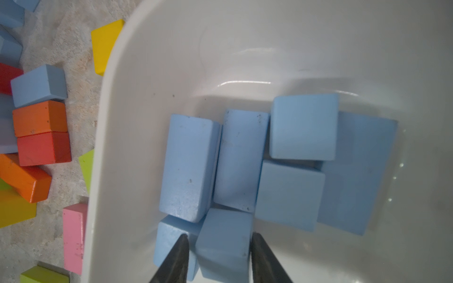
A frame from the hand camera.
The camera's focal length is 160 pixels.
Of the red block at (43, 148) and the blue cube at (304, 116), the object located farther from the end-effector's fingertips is the red block.
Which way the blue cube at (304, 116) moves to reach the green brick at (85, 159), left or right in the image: left.
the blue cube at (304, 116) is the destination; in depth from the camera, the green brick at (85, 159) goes closer
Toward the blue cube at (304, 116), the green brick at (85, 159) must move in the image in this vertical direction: up.
